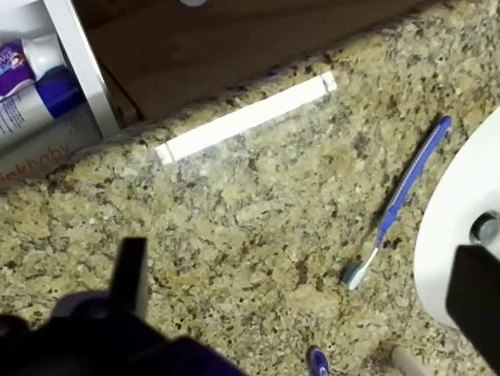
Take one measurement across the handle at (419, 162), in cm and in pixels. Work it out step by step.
Physical size: about 12.9 cm
Edge pixels: (377, 236), (446, 116)
Size in pixels = sqrt((446 - 377)^2 + (236 - 116)^2) = 138 px
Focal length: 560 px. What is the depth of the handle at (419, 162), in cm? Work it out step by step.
Distance = focal length * physical size / size in pixels = 560 * 12.9 / 138 = 52.3 cm
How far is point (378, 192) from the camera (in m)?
0.53
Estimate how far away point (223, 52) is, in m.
0.67
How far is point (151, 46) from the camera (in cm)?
85.1
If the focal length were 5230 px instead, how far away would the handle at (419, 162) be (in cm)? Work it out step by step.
Distance = focal length * physical size / size in pixels = 5230 * 12.9 / 138 = 488.9 cm
